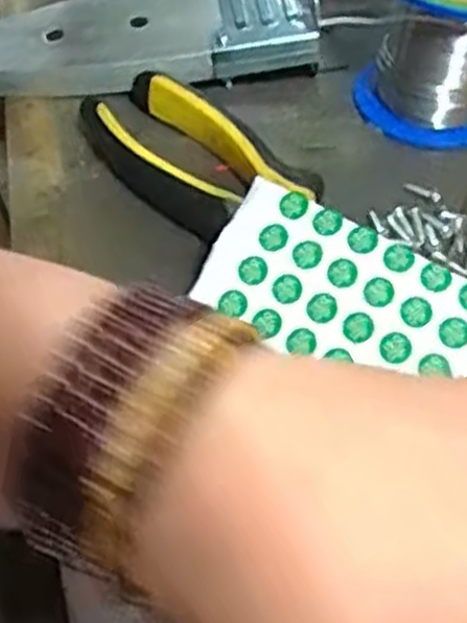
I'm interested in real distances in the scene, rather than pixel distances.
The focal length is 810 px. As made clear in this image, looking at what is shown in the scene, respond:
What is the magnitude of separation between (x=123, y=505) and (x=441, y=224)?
0.207 m

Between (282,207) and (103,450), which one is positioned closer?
(103,450)

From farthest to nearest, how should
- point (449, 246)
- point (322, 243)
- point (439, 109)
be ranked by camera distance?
point (439, 109) → point (449, 246) → point (322, 243)

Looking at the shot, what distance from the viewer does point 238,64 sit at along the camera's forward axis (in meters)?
0.342

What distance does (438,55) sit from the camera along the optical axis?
13.00 inches

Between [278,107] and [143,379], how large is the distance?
0.792 feet

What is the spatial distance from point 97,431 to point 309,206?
151mm

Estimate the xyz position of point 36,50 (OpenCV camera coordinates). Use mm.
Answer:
(-86, -114, 346)

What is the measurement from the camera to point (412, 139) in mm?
341

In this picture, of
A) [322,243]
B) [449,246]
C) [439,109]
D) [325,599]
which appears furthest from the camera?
[439,109]

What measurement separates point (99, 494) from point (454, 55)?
0.260 m

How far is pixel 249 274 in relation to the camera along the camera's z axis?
0.266 meters

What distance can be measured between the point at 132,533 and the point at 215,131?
0.216m

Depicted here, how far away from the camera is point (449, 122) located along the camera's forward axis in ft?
1.126

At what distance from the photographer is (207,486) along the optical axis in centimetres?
13.0

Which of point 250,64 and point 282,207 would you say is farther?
point 250,64

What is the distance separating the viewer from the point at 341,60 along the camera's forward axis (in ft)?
1.232

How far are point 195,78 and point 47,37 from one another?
0.225ft

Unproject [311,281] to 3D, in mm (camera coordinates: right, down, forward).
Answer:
(25, -10, 261)

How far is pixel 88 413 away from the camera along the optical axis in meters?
0.137

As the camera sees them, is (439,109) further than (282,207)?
Yes

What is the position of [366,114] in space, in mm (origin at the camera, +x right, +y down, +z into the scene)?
(58, -86, 350)

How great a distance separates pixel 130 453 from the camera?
0.135m
